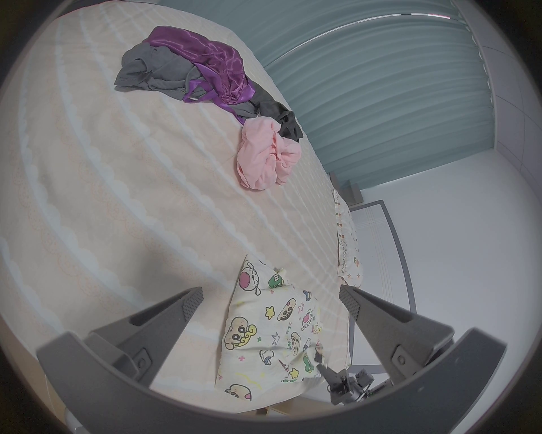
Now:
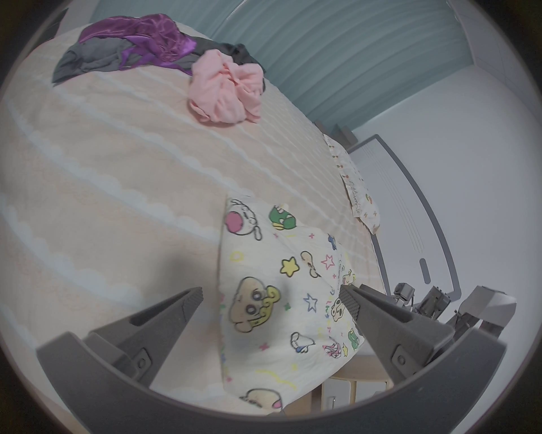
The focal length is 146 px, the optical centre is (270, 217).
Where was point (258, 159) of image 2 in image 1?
[274, 224]
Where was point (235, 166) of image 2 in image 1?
[257, 232]
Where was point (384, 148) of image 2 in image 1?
[384, 215]
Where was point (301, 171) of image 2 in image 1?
[304, 233]
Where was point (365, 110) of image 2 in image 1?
[378, 174]
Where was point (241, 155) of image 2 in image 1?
[263, 221]
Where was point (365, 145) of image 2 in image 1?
[368, 208]
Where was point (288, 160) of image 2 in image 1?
[296, 223]
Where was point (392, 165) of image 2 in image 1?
[387, 234]
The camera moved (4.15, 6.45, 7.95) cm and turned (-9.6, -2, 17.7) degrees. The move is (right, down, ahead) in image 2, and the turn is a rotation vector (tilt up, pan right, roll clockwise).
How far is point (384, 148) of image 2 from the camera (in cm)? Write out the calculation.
In image 1: (384, 215)
Lens distortion: too large to triangulate
Estimated depth ≈ 102.2 cm
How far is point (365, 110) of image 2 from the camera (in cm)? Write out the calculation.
In image 1: (378, 174)
Lens distortion: too large to triangulate
Estimated depth ≈ 117.8 cm
